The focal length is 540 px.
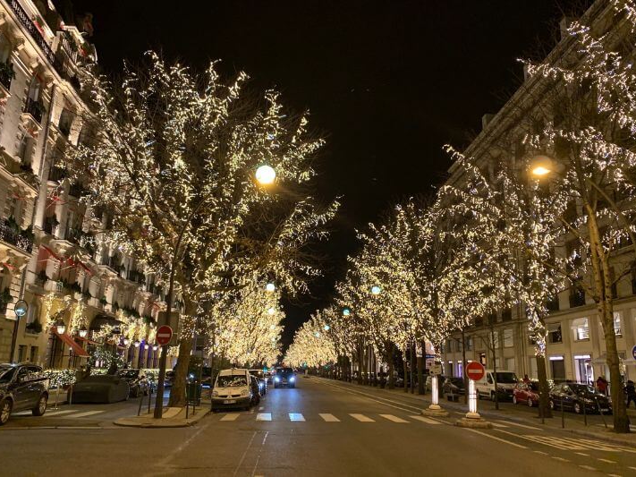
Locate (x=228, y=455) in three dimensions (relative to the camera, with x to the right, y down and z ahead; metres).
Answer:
(-1.70, 4.12, 10.34)

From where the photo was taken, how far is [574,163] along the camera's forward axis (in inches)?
711

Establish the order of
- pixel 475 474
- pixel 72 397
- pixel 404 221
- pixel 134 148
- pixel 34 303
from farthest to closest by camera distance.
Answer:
pixel 404 221
pixel 34 303
pixel 72 397
pixel 134 148
pixel 475 474

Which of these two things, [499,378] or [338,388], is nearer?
[499,378]

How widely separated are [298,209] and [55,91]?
65.6 ft

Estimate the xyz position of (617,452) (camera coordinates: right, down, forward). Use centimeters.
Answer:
(709, 506, 1285)

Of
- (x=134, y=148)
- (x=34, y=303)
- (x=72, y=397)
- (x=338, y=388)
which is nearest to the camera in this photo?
(x=134, y=148)

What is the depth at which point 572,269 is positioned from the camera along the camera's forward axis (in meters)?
36.8

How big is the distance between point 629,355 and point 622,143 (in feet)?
70.5

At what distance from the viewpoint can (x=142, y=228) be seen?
21.1 metres

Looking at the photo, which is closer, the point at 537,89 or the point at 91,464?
the point at 91,464

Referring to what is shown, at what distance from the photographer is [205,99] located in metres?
19.6

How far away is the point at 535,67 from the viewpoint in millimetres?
17120

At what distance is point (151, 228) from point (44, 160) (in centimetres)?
1405

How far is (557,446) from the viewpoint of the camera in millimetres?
13347

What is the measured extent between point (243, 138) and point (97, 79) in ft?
18.5

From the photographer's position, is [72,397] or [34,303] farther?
[34,303]

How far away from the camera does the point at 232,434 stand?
45.4 feet

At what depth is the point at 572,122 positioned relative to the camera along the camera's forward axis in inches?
705

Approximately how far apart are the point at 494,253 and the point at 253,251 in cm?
1072

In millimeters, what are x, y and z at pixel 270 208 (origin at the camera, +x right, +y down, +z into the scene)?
(-1991, -1239, 22783)

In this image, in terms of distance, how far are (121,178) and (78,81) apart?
18.1 m

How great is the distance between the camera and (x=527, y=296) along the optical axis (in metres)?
23.1
